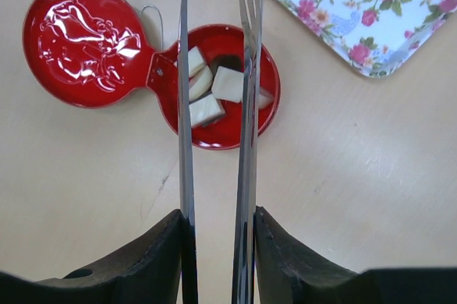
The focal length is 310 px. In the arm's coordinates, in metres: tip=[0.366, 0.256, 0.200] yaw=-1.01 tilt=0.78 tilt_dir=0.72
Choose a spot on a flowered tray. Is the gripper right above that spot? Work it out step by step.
Flowered tray: at (374, 26)
Spot straight below the gripper: (252, 176)
Offset right in the picture: about 0.111 m
Offset up in the picture: about 0.136 m
Picture right, in the arm's axes = (cos(yaw), sin(yaw)) = (cos(-1.01), sin(-1.01)) = (0.532, -0.847)
Picture up, in the arm's axes = (-sin(yaw), cos(yaw)) = (0.847, 0.532)
Move = offset right * picture right + offset up * picture up = 0.111 * (0.532, -0.847) + 0.136 * (0.847, 0.532) = (0.174, -0.022) m
Goal = tip + move = (0.366, 0.256) + (0.174, -0.022) = (0.540, 0.234) m
Distance to move = sqrt(0.174^2 + (-0.022)^2) = 0.175 m
Lined up (within 0.02 m)? 0.175 >= 0.02, so no
